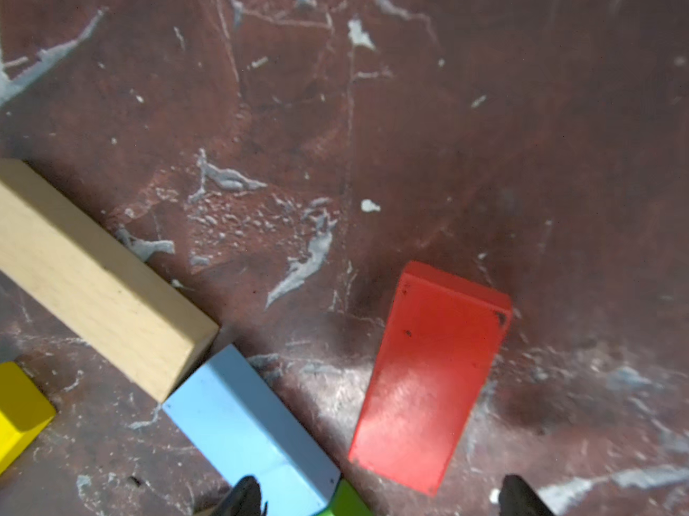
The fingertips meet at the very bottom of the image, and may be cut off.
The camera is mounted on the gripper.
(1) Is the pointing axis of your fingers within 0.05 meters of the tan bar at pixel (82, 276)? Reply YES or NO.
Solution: NO
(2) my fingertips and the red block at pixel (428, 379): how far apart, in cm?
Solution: 3.1 centimeters
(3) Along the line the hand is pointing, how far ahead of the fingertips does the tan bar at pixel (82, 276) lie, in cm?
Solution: 4.2 centimeters
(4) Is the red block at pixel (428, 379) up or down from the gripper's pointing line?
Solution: up
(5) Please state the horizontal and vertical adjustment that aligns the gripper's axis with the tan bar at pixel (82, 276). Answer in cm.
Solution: left by 9.7 centimeters and up by 4.0 centimeters
